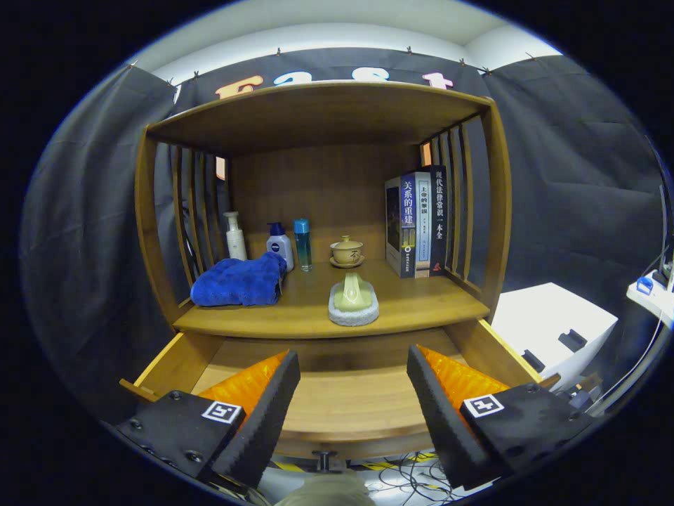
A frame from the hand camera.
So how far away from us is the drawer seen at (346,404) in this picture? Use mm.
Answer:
approximately 287 millimetres
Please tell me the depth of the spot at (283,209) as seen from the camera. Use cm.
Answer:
approximately 63.0 centimetres
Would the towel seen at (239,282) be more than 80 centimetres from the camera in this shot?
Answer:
nope
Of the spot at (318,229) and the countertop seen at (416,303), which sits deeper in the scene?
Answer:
the spot at (318,229)
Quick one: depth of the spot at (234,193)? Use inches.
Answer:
approximately 24.2 inches
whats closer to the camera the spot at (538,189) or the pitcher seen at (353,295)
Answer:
the pitcher seen at (353,295)
